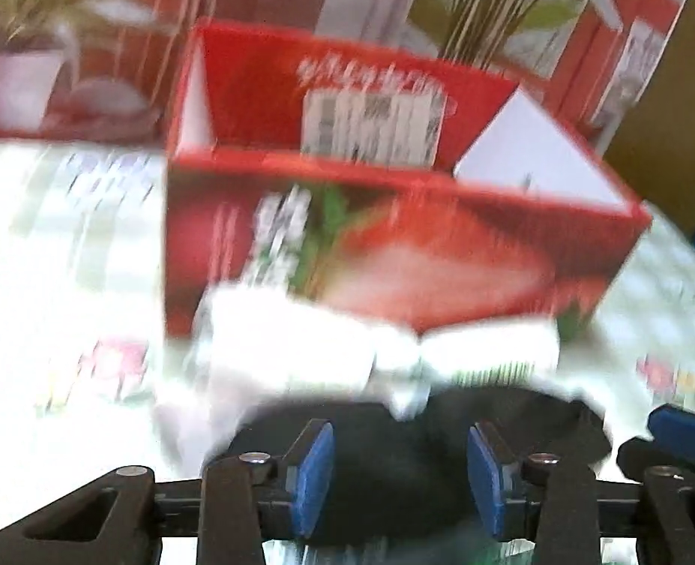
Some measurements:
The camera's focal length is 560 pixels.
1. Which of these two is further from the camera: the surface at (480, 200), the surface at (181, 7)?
The surface at (181, 7).
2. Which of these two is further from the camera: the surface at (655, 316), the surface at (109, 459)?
The surface at (655, 316).
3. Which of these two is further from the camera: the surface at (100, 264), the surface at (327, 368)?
The surface at (100, 264).
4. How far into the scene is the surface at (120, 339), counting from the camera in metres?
0.316 metres.
